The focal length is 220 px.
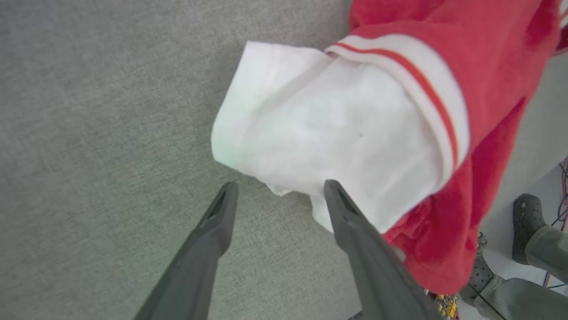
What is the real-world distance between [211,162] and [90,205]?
0.07 meters

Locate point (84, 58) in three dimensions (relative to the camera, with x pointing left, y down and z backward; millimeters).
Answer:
(105, -50, -112)

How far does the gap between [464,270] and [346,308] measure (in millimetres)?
101

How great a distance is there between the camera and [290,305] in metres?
0.17

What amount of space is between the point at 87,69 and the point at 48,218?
0.277 feet

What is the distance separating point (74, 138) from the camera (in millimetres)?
113

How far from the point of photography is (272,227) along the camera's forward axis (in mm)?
152

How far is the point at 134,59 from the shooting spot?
4.61 inches

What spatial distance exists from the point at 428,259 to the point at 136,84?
0.736 feet

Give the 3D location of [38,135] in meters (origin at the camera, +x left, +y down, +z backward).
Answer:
(0.129, -0.010, -0.109)

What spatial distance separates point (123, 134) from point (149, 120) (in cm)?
1.6

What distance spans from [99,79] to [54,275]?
0.12m

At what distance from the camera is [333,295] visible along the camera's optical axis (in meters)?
0.19

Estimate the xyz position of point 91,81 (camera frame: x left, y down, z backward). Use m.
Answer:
(0.102, -0.039, -0.113)

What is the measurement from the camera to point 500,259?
0.66 metres

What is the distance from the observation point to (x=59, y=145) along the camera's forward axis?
11.2cm

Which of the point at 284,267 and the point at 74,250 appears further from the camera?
the point at 284,267

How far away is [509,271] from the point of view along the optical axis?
687 mm

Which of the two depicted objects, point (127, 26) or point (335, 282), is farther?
point (335, 282)

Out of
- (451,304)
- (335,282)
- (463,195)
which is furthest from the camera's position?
(451,304)

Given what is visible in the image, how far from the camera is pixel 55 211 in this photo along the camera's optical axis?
114 mm

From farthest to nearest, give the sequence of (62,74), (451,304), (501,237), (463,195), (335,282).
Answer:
(501,237)
(451,304)
(335,282)
(463,195)
(62,74)
